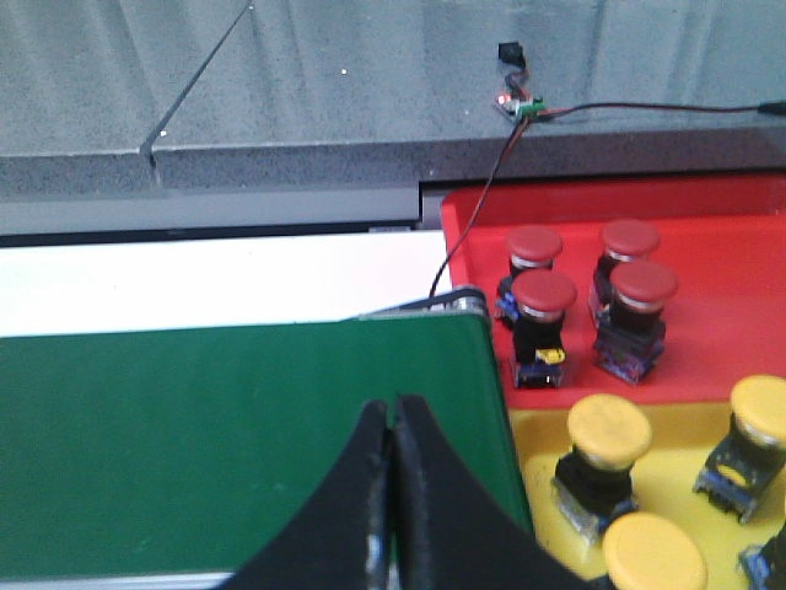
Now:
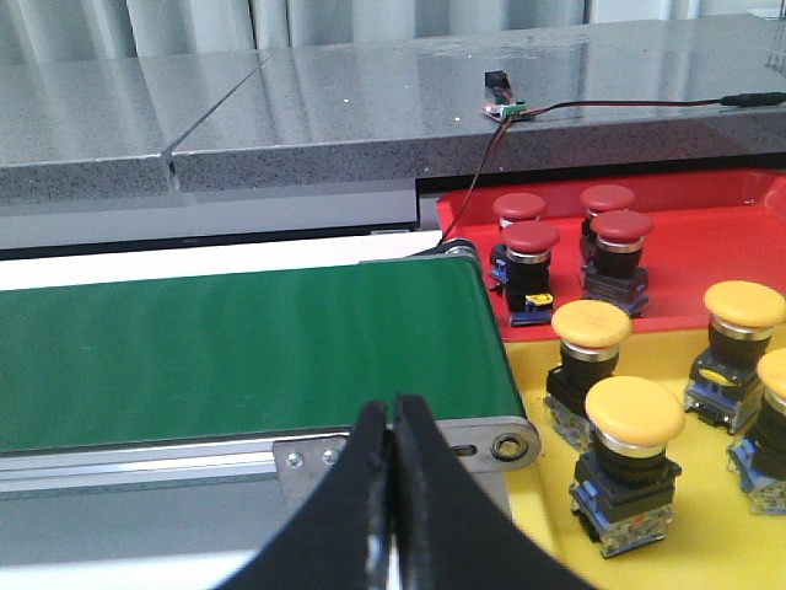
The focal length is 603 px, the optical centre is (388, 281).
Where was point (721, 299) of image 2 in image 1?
[748, 402]
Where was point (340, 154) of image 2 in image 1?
[338, 154]
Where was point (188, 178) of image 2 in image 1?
[171, 174]
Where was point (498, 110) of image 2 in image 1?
[512, 106]
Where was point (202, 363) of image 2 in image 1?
[189, 459]
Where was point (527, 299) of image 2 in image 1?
[537, 354]
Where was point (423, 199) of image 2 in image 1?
[426, 198]
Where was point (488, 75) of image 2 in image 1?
[502, 47]
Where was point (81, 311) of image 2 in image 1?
[58, 372]
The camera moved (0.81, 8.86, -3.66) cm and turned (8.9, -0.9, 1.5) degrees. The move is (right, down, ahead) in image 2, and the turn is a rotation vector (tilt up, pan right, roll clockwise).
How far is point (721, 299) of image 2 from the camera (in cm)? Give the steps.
In image 1: (748, 402)
Lens distortion: small
Corrected for the turn = (748, 402) rotated by (-8.9, 0.9, -1.5) degrees = (782, 495)
Disparity in y = 495 − 299 = 196 px
Pixels from centre = 495 − 281 = 214 px
Depth = (focal length × move down − pixels from centre × move ahead) / disparity = (603 × 8.86 − 214 × (-3.66)) / 196 = (5342.58 − (-783.24)) / 196 = 6125.82 / 196 = 31.3 cm
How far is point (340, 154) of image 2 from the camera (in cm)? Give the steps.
In image 1: (338, 154)
Lens distortion: small
Corrected for the turn = (338, 154) rotated by (-8.9, 0.9, -1.5) degrees = (346, 251)
Disparity in y = 251 − 154 = 97 px
Pixels from centre = 251 − 281 = -30 px
Depth = (focal length × move down − pixels from centre × move ahead) / disparity = (603 × 8.86 − (-30) × (-3.66)) / 97 = (5342.58 − 109.8) / 97 = 5232.78 / 97 = 53.9 cm
